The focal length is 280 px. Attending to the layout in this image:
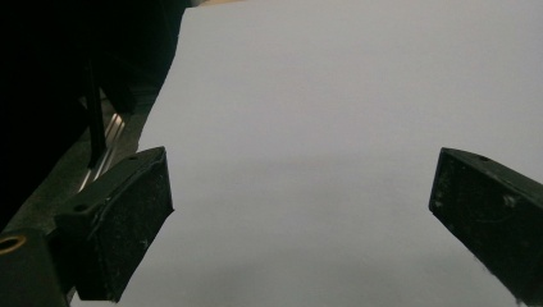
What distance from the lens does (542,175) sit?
0.17 m

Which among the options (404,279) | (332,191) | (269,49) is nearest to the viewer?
(404,279)

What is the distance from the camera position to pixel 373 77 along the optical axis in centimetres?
25.1

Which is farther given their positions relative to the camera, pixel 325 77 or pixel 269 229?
pixel 325 77

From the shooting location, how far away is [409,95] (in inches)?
9.08

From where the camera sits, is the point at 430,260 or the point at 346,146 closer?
the point at 430,260

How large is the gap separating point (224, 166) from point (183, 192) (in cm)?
3.3

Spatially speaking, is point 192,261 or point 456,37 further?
point 456,37

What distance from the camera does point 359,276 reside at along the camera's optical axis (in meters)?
0.14

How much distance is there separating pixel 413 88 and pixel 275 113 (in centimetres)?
11.9

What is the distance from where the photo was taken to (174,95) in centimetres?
26.5

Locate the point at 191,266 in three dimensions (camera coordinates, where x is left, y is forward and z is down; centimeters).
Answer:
(4.4, 15.2, 6.2)

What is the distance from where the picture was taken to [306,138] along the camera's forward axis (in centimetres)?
21.0

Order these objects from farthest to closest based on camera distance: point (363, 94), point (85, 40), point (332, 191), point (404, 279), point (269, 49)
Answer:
1. point (85, 40)
2. point (269, 49)
3. point (363, 94)
4. point (332, 191)
5. point (404, 279)

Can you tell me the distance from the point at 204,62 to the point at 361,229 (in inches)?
9.24

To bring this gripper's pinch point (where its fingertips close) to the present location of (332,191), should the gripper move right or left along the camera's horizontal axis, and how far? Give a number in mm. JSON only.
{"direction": "right", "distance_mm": 29}

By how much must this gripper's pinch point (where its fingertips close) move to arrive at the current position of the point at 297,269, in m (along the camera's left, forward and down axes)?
(-0.004, 0.032, 0.053)

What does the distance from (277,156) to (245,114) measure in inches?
2.21

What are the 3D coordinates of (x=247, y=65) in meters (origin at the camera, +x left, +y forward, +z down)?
(0.024, 0.285, -0.090)

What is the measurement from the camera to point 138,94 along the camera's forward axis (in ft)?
3.56

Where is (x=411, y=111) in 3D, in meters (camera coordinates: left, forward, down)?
(-0.110, 0.217, -0.033)

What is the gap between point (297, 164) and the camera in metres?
0.20

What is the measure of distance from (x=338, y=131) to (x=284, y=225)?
8.7 centimetres

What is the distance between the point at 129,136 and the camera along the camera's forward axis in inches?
40.24

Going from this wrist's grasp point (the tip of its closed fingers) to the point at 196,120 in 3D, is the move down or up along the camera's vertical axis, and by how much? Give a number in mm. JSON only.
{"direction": "up", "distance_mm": 35}

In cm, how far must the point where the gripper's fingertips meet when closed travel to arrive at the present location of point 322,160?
8.5

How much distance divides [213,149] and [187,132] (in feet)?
0.10
